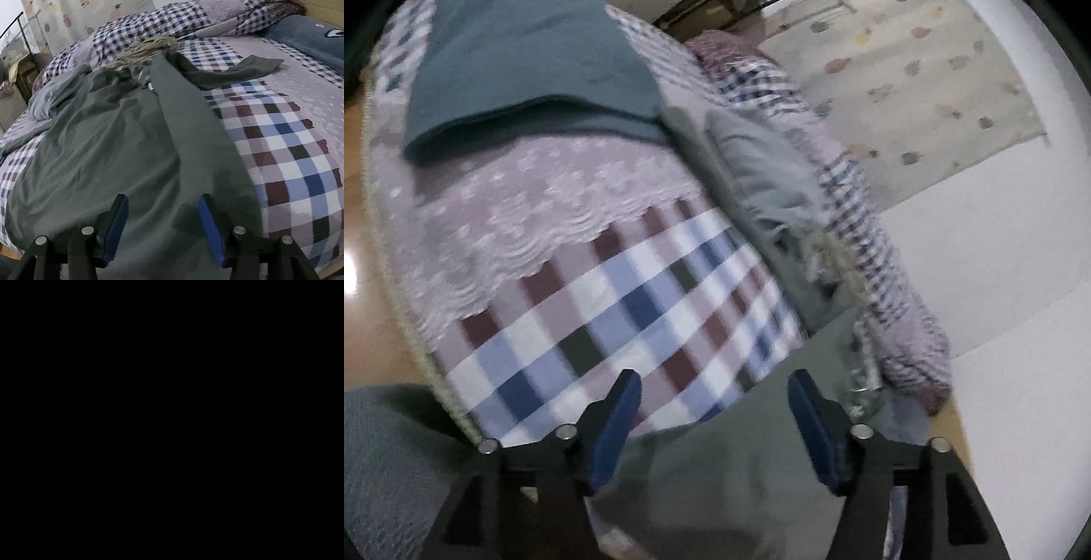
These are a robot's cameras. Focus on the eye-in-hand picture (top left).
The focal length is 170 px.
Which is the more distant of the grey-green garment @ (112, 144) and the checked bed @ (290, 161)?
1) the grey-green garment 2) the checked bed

1

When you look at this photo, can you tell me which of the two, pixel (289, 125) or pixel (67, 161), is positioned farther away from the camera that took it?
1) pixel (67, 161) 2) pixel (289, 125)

1

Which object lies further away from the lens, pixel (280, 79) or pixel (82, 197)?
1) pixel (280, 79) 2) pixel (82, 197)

1

